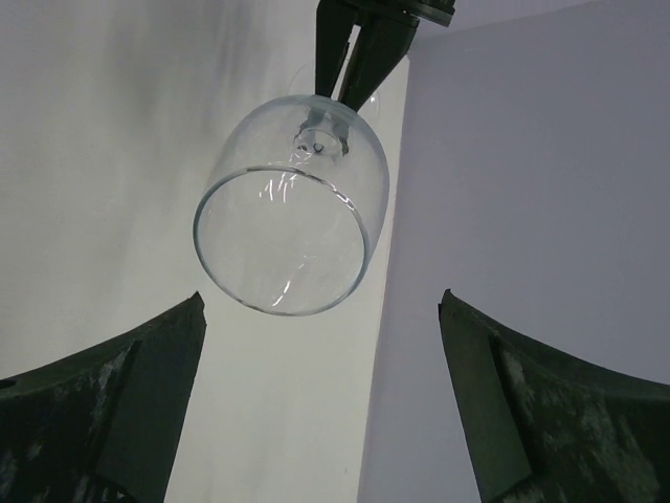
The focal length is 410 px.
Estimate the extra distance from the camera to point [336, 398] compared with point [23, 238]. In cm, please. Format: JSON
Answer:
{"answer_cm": 33.8}
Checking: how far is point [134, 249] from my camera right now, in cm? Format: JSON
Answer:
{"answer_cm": 29.3}
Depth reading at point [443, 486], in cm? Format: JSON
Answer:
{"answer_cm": 60.7}
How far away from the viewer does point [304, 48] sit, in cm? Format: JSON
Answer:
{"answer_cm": 46.1}
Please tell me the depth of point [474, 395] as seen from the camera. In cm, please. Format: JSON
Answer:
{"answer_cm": 11.3}
